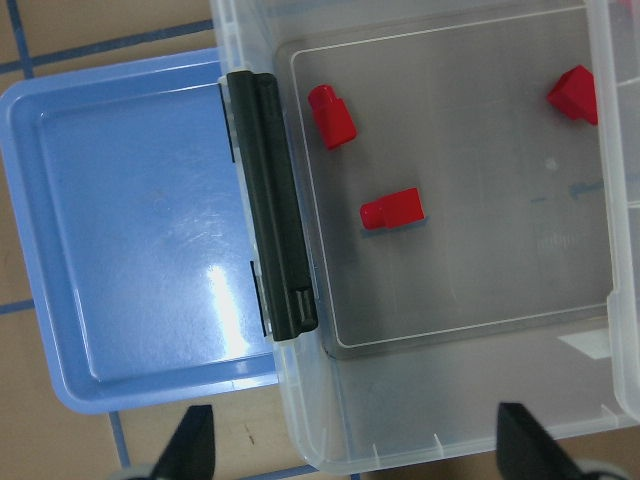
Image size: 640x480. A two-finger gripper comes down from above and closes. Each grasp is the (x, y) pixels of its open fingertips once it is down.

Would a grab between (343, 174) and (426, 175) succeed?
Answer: No

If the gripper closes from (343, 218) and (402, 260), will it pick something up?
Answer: No

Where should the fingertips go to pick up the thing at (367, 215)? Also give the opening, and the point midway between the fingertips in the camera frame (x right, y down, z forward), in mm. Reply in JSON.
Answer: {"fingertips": [[380, 185], [394, 235]], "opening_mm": 52, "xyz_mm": [64, -29, 466]}

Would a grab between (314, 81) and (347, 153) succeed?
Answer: Yes

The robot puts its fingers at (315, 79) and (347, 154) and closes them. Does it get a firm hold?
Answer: Yes

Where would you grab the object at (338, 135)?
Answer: [[323, 81], [341, 155]]

